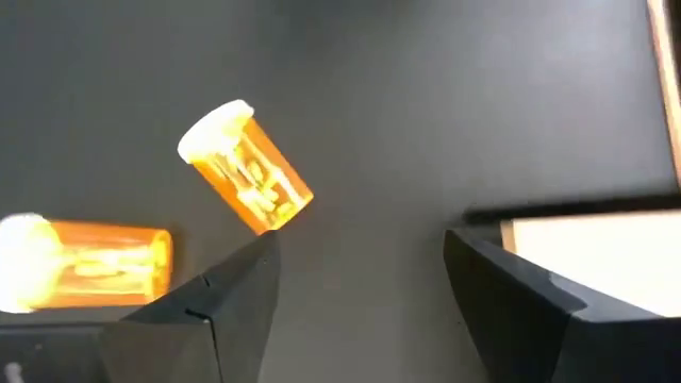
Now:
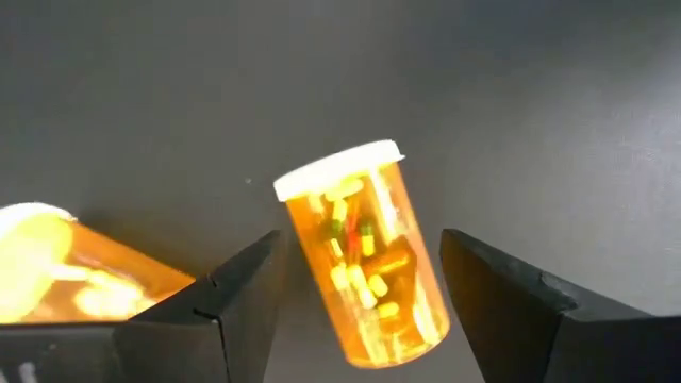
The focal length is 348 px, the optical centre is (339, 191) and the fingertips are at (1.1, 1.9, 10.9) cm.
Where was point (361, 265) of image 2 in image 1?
[256, 187]
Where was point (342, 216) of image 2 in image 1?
[234, 162]
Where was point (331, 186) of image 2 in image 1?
[220, 145]
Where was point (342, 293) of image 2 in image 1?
[250, 208]
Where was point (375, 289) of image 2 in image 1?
[270, 198]
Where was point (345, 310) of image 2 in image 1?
[256, 217]
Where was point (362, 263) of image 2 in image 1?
[257, 185]
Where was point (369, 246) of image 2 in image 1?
[258, 174]
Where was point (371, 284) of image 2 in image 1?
[267, 195]
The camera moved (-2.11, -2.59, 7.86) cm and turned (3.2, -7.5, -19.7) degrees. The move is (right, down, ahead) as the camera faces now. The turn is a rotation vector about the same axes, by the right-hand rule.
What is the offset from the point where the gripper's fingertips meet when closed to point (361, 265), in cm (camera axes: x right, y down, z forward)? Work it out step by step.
Same point in image 1: (256, 187)
Lens distortion: small
Without the rotation = (256, 187) rotated by (-3.2, 7.5, 19.7) degrees = (305, 186)
Disparity in y = 186 − 265 = -79 px
Pixels from centre = 186 − 191 = -5 px
Depth = (focal length × move down − pixels from centre × move ahead) ÷ disparity = (348 × (-2.59) − (-5) × 7.86) ÷ (-79) = (-901.32 − (-39.3)) ÷ (-79) = -862.02 ÷ (-79) = 10.9 cm
Right of the camera = (x − centre x) × depth ÷ focal length = (361 − 339) × 10.9 ÷ 348 = 0.7 cm
Down from the camera = (y − centre y) × depth ÷ focal length = (265 − 191) × 10.9 ÷ 348 = 2.3 cm
From the fingertips = (right, down, depth) − fingertips = (0.7, 2.3, 10.9) − (1.1, 1.9, 10.9) = (-0.4, 0.4, 0.0) cm
If I closed now, would that point be between the fingertips? yes
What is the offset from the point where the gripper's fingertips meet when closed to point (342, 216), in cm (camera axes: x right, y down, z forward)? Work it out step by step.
Same point in image 1: (234, 162)
Lens distortion: small
Without the rotation = (234, 162) rotated by (-3.2, 7.5, 19.7) degrees = (294, 157)
Disparity in y = 157 − 216 = -59 px
Pixels from centre = 157 − 191 = -34 px
Depth = (focal length × move down − pixels from centre × move ahead) ÷ disparity = (348 × (-2.59) − (-34) × 7.86) ÷ (-59) = (-901.32 − (-267.24)) ÷ (-59) = -634.08 ÷ (-59) = 10.7 cm
Right of the camera = (x − centre x) × depth ÷ focal length = (342 − 339) × 10.7 ÷ 348 = 0.1 cm
Down from the camera = (y − centre y) × depth ÷ focal length = (216 − 191) × 10.7 ÷ 348 = 0.8 cm
From the fingertips = (right, down, depth) − fingertips = (0.1, 0.8, 10.7) − (1.1, 1.9, 10.9) = (-1.0, -1.1, -0.2) cm
If I closed now, would that point be between the fingertips? maybe
